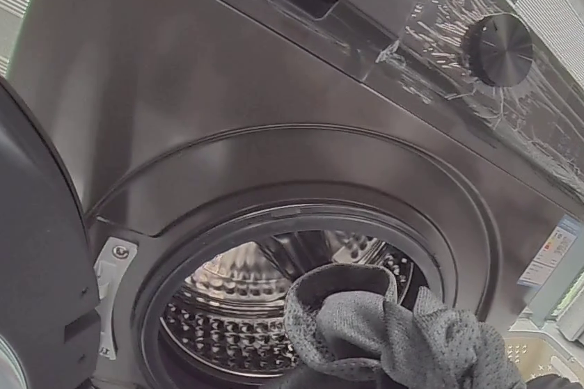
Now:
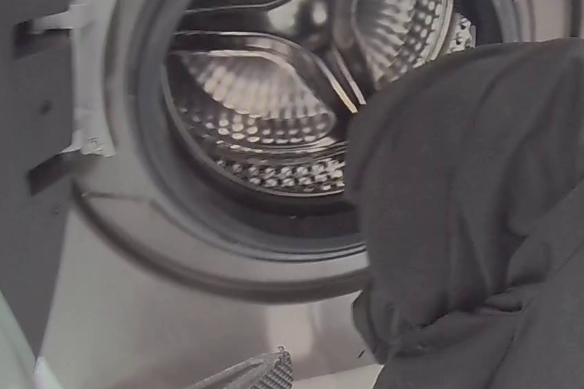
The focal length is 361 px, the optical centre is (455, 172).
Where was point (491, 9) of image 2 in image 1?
[420, 273]
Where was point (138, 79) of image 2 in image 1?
[140, 319]
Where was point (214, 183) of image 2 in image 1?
[184, 367]
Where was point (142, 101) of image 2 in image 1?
[141, 331]
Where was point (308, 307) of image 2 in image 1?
out of view
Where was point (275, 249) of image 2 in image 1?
out of view
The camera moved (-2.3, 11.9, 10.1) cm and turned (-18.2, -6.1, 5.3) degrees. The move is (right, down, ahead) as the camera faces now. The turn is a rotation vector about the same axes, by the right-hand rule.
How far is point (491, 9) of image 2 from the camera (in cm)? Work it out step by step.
In image 1: (420, 273)
Lens distortion: too large to triangulate
Depth by eye ≈ 28.3 cm
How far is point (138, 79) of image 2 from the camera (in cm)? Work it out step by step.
In image 1: (140, 319)
Lens distortion: too large to triangulate
Depth by eye ≈ 17.6 cm
